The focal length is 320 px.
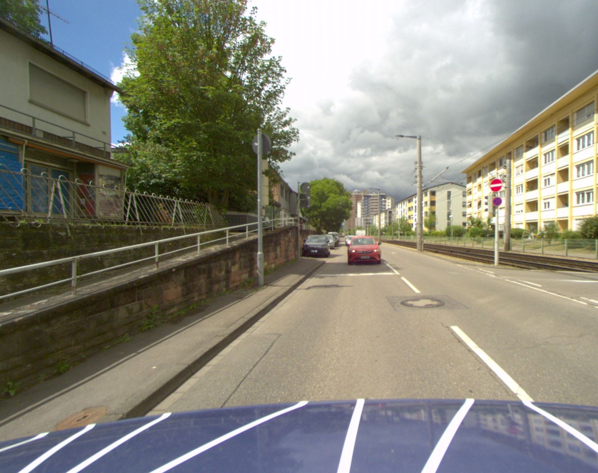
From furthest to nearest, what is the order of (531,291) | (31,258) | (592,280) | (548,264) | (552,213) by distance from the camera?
(552,213) → (548,264) → (592,280) → (531,291) → (31,258)

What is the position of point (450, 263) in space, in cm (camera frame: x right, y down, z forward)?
(776, 138, 1525)

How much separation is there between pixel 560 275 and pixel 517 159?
38566mm

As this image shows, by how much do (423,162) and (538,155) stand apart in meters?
20.5

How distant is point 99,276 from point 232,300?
2.74 m

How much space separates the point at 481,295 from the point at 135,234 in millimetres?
8996

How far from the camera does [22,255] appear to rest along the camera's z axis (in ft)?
21.0

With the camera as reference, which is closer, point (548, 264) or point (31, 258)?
point (31, 258)

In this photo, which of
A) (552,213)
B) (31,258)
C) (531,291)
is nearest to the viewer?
(31,258)

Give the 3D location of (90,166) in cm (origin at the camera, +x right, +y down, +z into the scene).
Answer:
(-832, -288, 1539)

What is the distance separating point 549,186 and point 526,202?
5541 millimetres

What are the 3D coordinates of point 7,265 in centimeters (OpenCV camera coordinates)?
(-451, 48, 620)

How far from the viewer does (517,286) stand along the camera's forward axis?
27.7 feet

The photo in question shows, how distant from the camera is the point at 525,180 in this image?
3687 centimetres

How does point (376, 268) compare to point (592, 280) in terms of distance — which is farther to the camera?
point (376, 268)

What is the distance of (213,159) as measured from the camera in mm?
13214

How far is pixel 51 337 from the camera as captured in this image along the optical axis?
3884 millimetres

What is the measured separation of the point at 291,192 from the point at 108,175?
33.8 m

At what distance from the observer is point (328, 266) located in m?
16.5

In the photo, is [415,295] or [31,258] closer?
[31,258]

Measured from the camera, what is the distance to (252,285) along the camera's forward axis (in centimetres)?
999

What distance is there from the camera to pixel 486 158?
50.9 metres

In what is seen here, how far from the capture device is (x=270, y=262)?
40.5 ft
